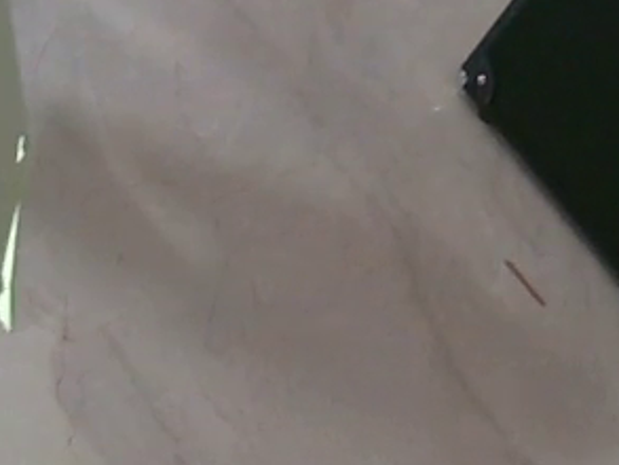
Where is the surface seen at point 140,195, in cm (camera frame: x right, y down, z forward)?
(-8.8, -1.9, 45.3)

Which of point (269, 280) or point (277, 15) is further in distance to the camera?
point (277, 15)

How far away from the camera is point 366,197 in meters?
0.527

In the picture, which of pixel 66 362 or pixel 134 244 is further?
pixel 134 244

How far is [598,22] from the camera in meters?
0.528

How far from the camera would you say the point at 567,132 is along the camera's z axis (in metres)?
0.570

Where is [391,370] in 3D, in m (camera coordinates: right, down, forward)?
(0.046, 0.077, 0.454)

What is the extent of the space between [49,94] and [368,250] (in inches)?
7.76

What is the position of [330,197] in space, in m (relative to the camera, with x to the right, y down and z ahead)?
(0.014, -0.021, 0.513)

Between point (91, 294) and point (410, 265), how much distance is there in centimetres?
19.6

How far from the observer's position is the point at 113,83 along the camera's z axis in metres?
0.494

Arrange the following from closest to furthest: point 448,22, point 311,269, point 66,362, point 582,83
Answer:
point 66,362 < point 311,269 < point 582,83 < point 448,22

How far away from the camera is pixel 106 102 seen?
482 mm

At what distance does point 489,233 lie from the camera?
1.832 feet

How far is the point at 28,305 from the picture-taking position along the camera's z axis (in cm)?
39.0

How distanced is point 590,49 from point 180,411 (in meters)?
0.349

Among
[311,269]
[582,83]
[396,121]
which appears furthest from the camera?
[396,121]

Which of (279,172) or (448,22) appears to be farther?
(448,22)

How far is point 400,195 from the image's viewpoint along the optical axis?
1.777 ft

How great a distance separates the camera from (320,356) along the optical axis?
0.440 m

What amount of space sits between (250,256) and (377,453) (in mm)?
127

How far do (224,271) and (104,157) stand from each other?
3.50 inches

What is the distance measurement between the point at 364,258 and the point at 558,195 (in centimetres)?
18.1
